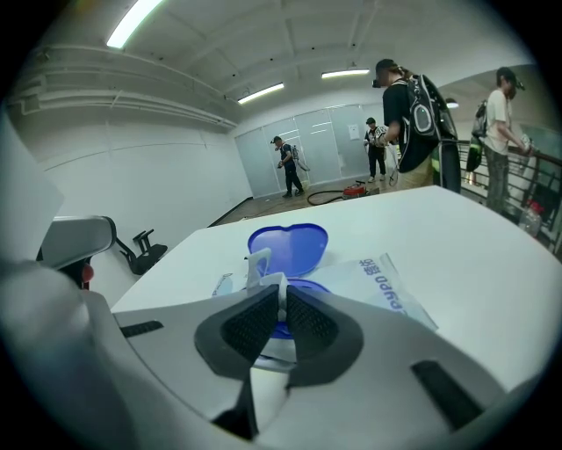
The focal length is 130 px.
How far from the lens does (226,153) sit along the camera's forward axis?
12.693 feet

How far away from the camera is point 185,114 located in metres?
2.023

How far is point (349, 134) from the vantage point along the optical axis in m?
3.404

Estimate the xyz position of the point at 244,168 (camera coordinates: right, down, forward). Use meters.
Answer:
(-1.373, -1.985, 4.568)

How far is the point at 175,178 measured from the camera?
225.5 cm

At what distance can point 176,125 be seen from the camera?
7.156 ft

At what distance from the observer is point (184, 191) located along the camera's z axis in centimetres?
247.4

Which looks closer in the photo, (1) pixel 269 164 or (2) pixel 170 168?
(2) pixel 170 168

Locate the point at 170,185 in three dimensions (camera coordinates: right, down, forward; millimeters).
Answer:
(-2244, -756, 2164)

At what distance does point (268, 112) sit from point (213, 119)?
1.765 m

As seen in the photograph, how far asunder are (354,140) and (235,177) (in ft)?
13.220

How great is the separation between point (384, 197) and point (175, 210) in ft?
10.129

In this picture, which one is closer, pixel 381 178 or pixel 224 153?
pixel 381 178

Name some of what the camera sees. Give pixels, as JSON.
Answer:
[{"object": "wet wipe", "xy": [256, 264]}]

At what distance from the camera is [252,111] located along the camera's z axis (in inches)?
142.29

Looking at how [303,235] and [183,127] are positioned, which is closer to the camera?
[303,235]

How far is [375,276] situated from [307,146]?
453.8 cm

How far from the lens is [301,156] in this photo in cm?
403.2
